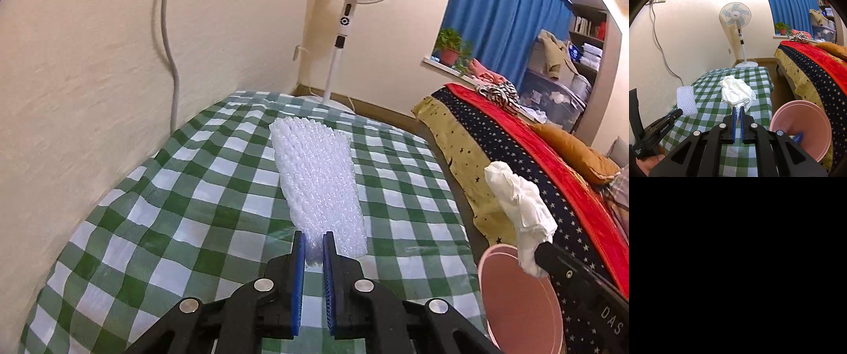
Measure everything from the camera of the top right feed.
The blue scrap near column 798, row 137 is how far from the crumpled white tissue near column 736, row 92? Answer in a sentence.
Measured point to point, the crumpled white tissue near column 736, row 92 and the blue scrap near column 798, row 137 are 39.1 centimetres apart.
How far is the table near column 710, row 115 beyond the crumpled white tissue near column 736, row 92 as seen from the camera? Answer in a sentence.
Seen from the camera, the table near column 710, row 115 lies further off than the crumpled white tissue near column 736, row 92 by about 15.7 centimetres.
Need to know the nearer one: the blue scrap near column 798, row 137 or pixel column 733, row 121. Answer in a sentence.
Of the two, the blue scrap near column 798, row 137 and pixel column 733, row 121, the one nearest the camera is pixel column 733, row 121.
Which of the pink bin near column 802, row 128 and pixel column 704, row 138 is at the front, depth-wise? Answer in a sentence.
Checking the pink bin near column 802, row 128 against pixel column 704, row 138, the one with less depth is pixel column 704, row 138.
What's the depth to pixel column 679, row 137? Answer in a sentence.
From where the picture was taken, pixel column 679, row 137 is about 21.4 centimetres away.
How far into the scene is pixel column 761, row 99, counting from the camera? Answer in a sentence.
Pixel column 761, row 99 has a depth from the camera of 29.4 centimetres.
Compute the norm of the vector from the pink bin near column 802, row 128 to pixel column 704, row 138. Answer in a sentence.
The estimated distance from pixel column 704, row 138 to the pink bin near column 802, row 128 is 42.0 centimetres.
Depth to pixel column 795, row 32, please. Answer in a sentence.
Pixel column 795, row 32 appears at a camera distance of 116.2 centimetres.
